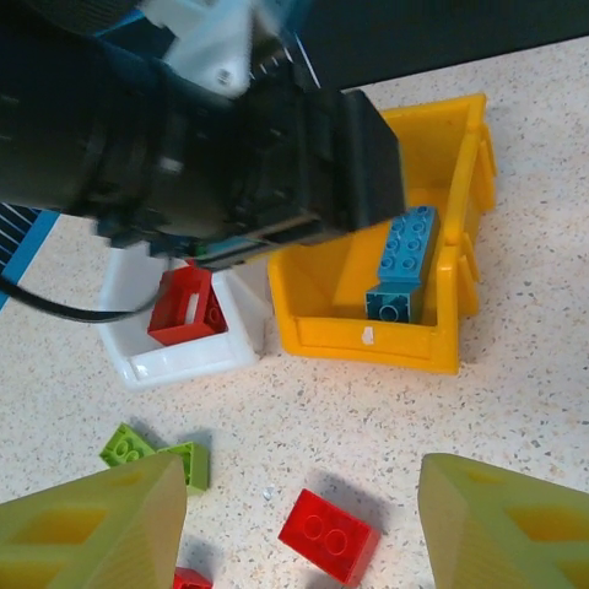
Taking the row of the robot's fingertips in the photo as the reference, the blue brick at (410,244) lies above it.
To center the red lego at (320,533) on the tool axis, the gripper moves 0.013 m right and 0.164 m down.
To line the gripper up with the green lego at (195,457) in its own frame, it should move 0.071 m left and 0.174 m down.
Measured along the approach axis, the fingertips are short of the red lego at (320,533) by 0.114 m.
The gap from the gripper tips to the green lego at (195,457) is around 0.261 m.
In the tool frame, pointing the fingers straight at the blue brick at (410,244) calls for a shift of 0.081 m right and 0.045 m down.
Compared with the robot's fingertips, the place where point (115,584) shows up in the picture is lower.
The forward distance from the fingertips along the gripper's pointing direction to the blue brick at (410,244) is 0.258 m.
